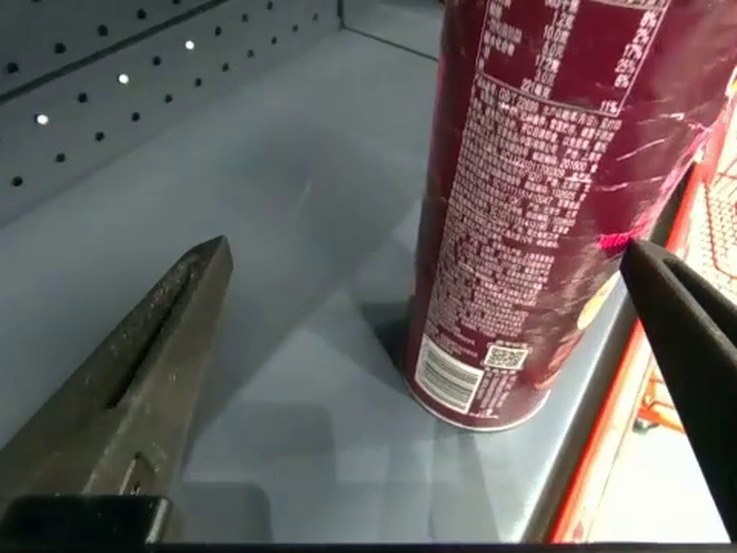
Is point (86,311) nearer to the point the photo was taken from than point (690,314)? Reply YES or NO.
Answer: NO
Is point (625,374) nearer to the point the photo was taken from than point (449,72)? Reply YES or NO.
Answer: NO
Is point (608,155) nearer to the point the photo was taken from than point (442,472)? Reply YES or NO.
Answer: YES
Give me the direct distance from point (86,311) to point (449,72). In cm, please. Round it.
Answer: Approximately 19 cm
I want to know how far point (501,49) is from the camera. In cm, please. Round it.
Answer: Approximately 9 cm
